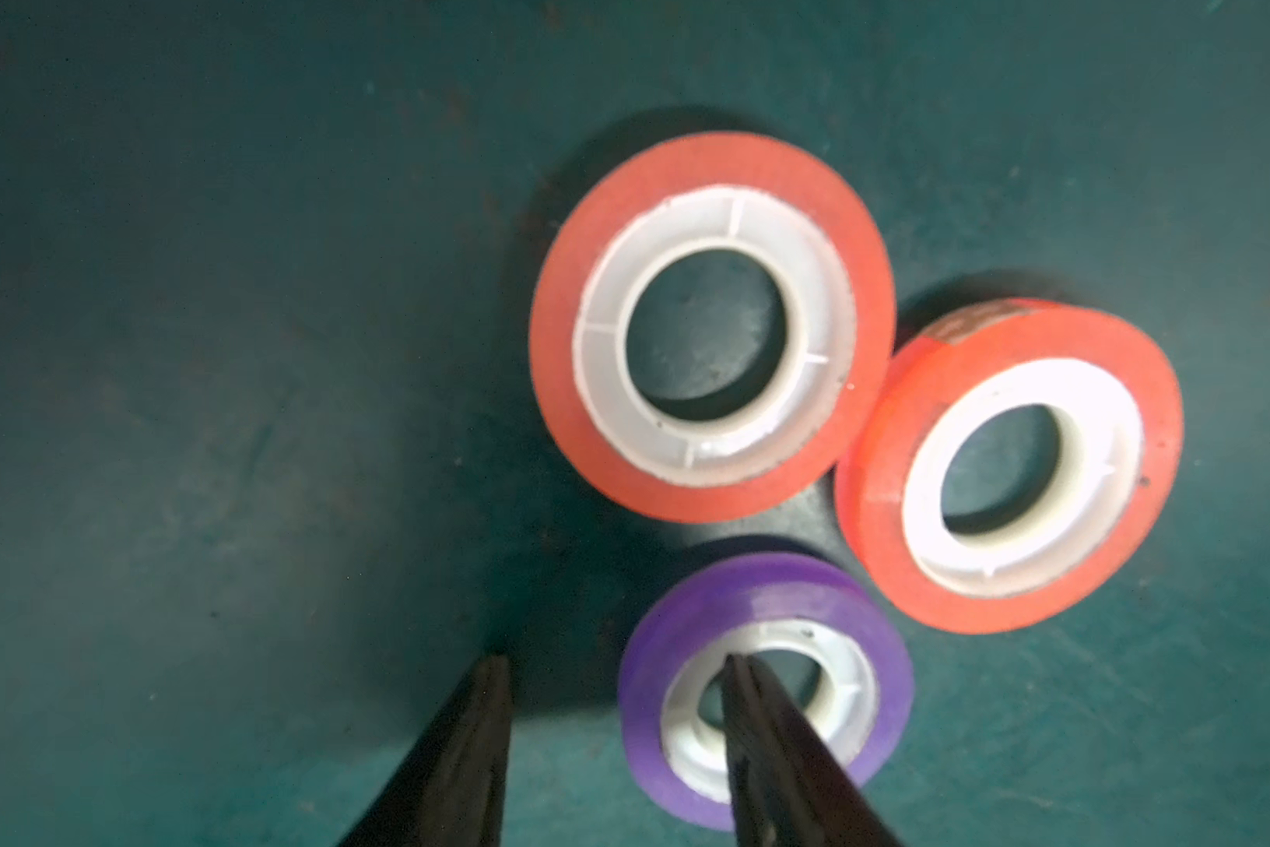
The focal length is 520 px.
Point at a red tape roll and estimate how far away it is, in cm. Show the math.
Location: (1004, 356)
Edges: (928, 623), (1092, 310)
Apparent size = sqrt((1092 - 928)^2 + (623 - 310)^2) = 353 px
Actual size: about 5.1 cm
Distance = focal length * actual size / apparent size = 520 * 5.1 / 353 = 7.5 cm
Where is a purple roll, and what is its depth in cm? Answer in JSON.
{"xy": [765, 602], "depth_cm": 8.3}
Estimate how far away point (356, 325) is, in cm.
7.2
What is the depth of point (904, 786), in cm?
10.9
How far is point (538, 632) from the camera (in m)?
0.090
